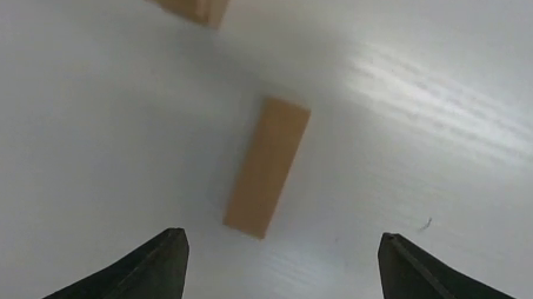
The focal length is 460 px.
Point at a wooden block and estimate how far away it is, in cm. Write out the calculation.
Location: (282, 123)
Edges: (243, 231), (289, 103)
Apparent size = √((289 − 243)² + (231 − 103)²) = 136 px
Real size ≈ 7.8 cm
Distance = focal length × real size / apparent size = 460 × 7.8 / 136 = 26.4 cm
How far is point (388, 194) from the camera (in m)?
0.259
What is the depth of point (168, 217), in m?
0.271
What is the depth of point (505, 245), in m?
0.260
